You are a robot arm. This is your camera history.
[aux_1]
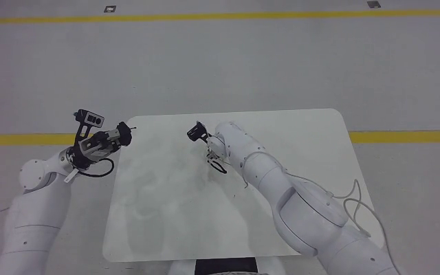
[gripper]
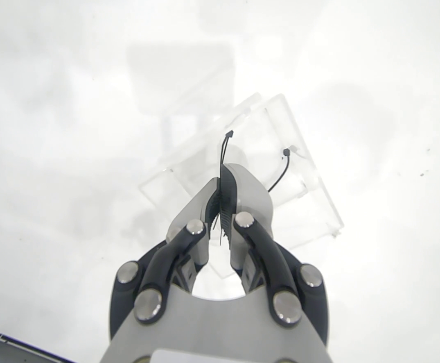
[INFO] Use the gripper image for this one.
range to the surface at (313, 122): 128 mm
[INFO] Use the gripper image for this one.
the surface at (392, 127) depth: 129 mm
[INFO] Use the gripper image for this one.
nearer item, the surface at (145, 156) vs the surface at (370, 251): the surface at (145, 156)
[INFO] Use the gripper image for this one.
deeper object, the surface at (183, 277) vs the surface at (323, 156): the surface at (323, 156)
